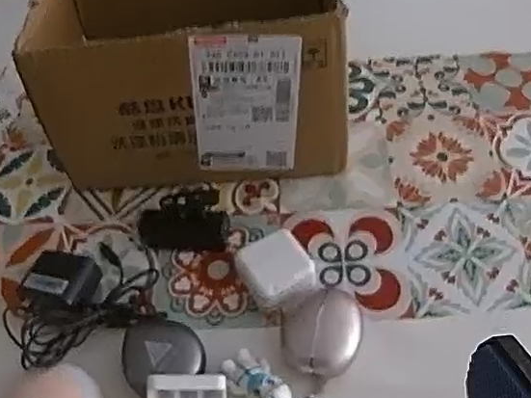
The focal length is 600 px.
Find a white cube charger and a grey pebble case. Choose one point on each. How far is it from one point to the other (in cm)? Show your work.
White cube charger: at (275, 272), depth ≈ 39.1 cm
Grey pebble case: at (160, 358), depth ≈ 36.1 cm
Difference across the image ≈ 9.0 cm
Depth difference = 39.1 − 36.1 = 3.0 cm
Distance = √(difference across the image² + depth difference²) = √(9.0² + 3.0²) = 9.5 cm
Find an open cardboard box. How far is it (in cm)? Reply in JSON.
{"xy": [192, 76], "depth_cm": 40.6}
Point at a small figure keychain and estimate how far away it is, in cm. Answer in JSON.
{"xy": [269, 392], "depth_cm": 33.6}
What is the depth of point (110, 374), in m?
0.387
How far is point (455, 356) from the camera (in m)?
0.356
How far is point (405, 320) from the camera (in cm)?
38.1
